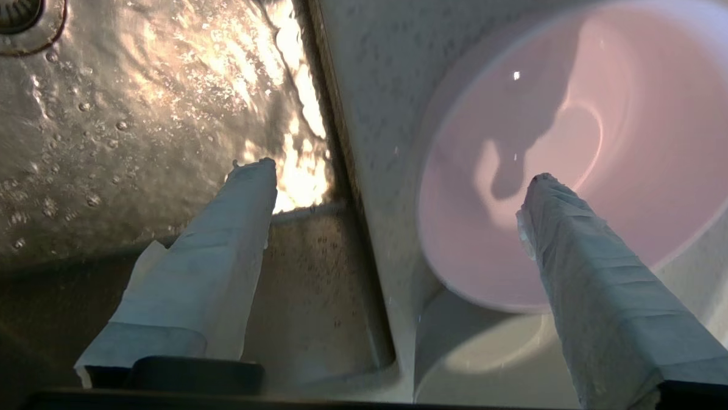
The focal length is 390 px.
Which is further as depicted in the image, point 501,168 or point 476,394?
point 476,394

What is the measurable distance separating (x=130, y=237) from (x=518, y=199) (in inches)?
16.43

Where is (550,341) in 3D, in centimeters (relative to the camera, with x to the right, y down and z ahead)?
(12.5, 9.2, 26.2)

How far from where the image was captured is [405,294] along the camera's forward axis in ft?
0.70

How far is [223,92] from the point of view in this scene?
0.37m

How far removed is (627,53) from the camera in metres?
0.15

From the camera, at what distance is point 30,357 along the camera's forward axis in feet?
1.23

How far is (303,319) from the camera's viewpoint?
0.34 metres

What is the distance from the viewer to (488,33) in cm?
14.6

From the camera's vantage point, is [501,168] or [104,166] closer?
[501,168]

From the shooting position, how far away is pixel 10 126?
1.224 ft

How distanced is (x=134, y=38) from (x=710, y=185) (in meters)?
0.41

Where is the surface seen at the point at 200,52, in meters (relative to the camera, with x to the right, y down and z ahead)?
(-0.148, -0.138, 0.352)

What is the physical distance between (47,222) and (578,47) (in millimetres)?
512

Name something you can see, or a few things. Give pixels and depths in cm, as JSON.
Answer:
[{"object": "pink cup", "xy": [613, 123], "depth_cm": 17.3}]

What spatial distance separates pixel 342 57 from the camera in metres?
0.15

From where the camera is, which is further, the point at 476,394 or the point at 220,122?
the point at 220,122

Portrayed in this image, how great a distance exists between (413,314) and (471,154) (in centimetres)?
9.8
